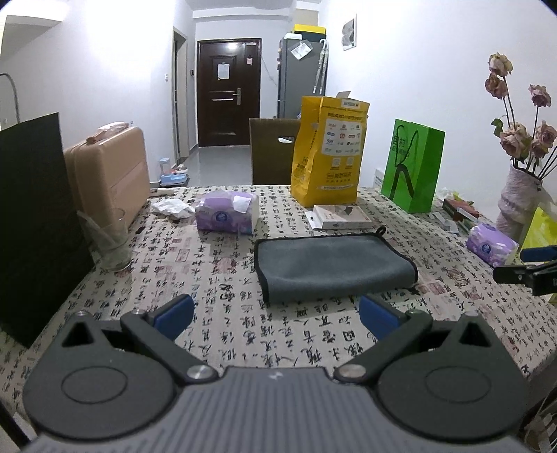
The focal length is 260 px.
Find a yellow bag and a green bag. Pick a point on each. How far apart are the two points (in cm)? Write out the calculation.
Yellow bag: at (331, 136), depth ≈ 61.3 cm
Green bag: at (416, 145), depth ≈ 66.3 cm
Difference across the image ≈ 27.8 cm
Depth difference = 66.3 − 61.3 = 5.0 cm
Distance = √(difference across the image² + depth difference²) = √(27.8² + 5.0²) = 28.2 cm
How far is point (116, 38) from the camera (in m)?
1.834
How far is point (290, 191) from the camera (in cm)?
81.2
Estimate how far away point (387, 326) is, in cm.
10.4
